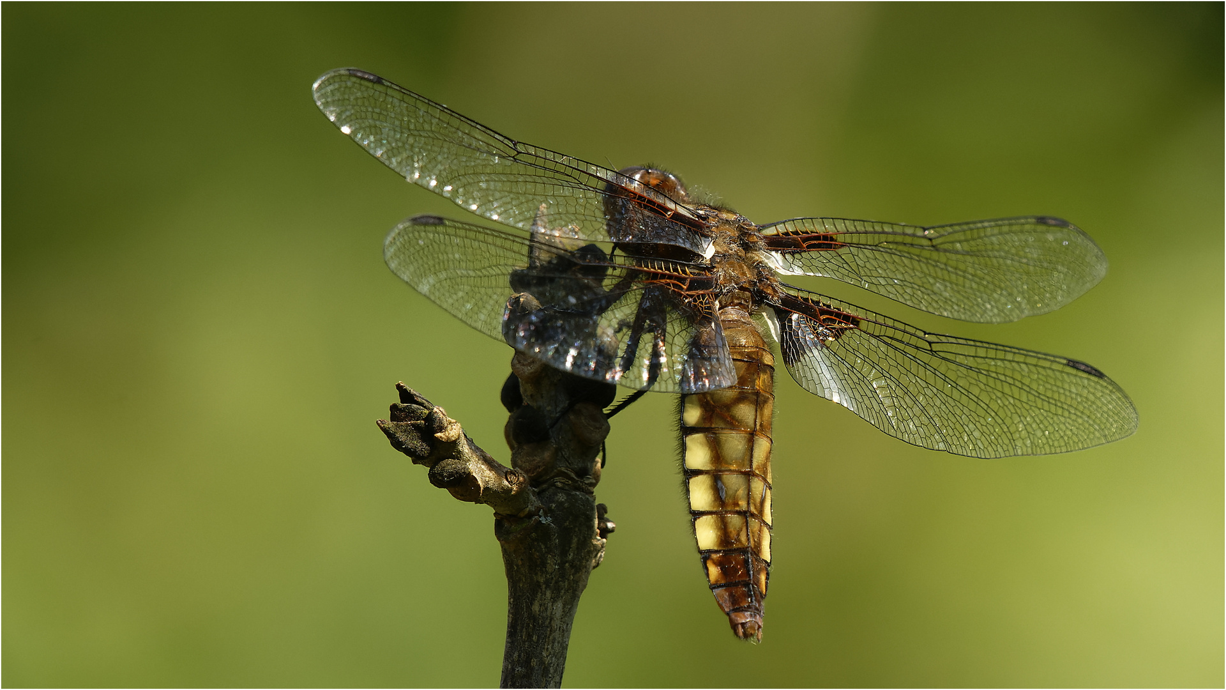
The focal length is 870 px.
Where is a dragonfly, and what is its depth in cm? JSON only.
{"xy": [735, 308], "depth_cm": 6.9}
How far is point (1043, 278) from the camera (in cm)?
7.3
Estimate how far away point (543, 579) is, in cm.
4.9
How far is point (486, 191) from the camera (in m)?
0.07
